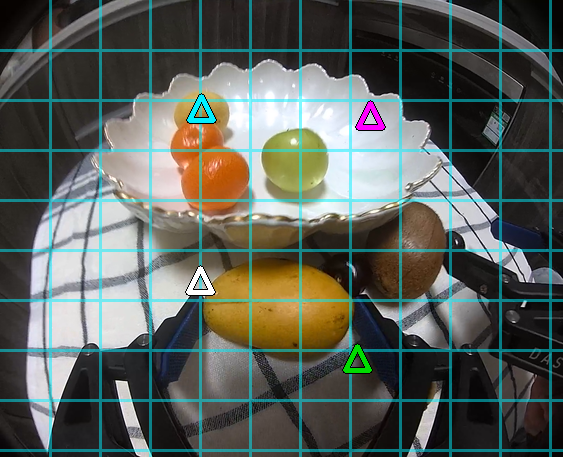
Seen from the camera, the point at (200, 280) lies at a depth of 12.7 centimetres.
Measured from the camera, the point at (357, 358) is 10.4 centimetres away.
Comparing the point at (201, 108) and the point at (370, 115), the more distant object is the point at (370, 115).
